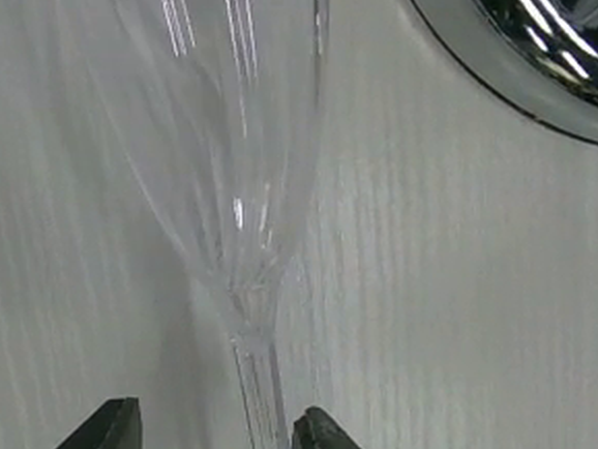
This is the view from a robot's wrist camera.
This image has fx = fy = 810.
<question>Is the point at 137,108 or the point at 534,282 the nearer one?</question>
<answer>point at 137,108</answer>
<question>Can you tell how far the point at 381,414 is from the camera? I need it in millimetres. Number only.</question>
<answer>181</answer>
<question>Using depth, how far is the point at 534,282 from the point at 263,141? I need it in millimetres. Number only.</question>
<answer>70</answer>
<question>depth of the point at 350,152
I need it in millimetres. Number only.</question>
<answer>174</answer>
<question>What depth does the camera see the point at 230,418 at? I need it in millimetres. Number only.</question>
<answer>172</answer>
